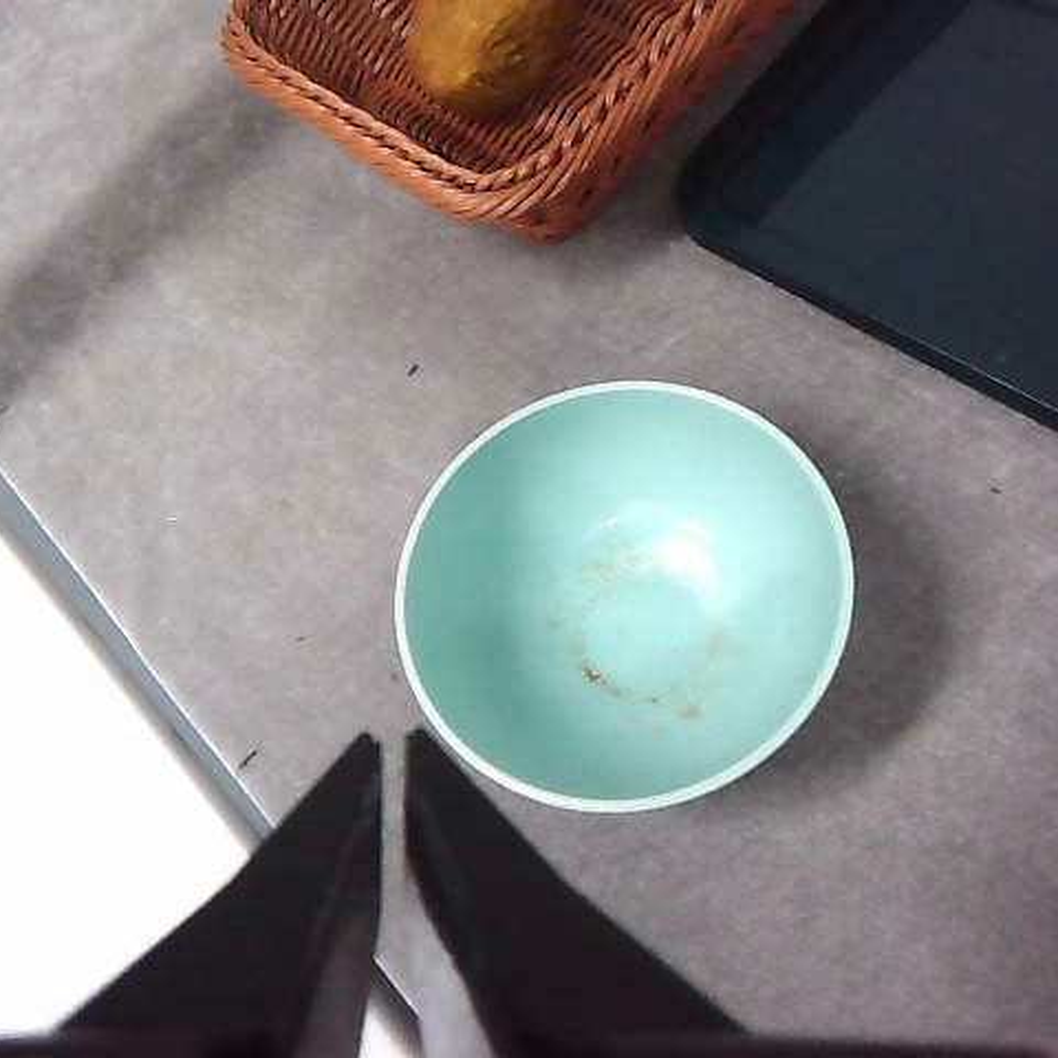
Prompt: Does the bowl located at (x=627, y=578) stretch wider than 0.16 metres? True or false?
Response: false

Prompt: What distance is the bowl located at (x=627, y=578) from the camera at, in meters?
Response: 0.316

